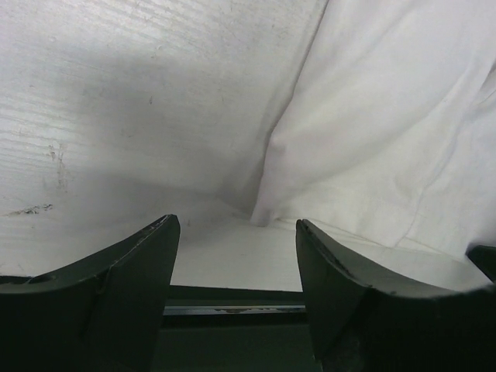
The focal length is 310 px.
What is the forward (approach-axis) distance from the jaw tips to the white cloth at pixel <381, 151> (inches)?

2 inches

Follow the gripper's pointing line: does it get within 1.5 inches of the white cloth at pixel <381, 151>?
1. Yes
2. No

2

